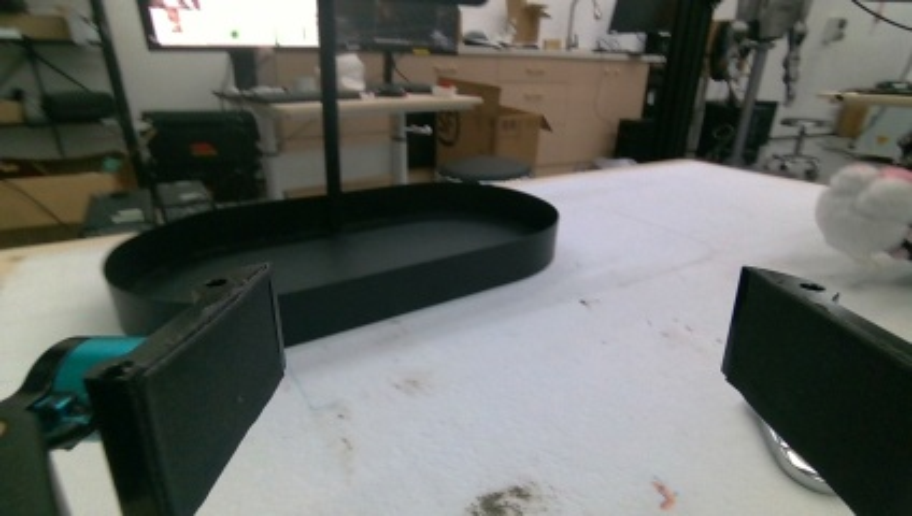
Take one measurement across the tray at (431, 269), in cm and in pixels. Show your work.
True size ≈ 25.3 cm
Opposite edges: (113, 294), (555, 238)
Apparent size = √((555 - 113)² + (294 - 238)²) = 446 px
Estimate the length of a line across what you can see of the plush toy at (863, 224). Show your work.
True size ≈ 6.3 cm
Opposite edges: (863, 164), (863, 259)
Apparent size = 259 - 164 = 95 px
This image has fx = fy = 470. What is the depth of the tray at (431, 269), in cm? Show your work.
Depth = focal length · true size / apparent size = 470 · 25.3 / 446 = 26.7 cm
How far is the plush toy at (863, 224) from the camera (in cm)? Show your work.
Depth = focal length · true size / apparent size = 470 · 6.3 / 95 = 31.2 cm
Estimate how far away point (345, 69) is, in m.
1.729
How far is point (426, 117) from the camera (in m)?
2.602
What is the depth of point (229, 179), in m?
2.581
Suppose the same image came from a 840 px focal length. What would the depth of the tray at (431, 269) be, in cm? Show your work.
Depth = focal length · true size / apparent size = 840 · 25.3 / 446 = 47.7 cm
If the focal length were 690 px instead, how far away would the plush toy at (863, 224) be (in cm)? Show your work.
Depth = focal length · true size / apparent size = 690 · 6.3 / 95 = 45.8 cm
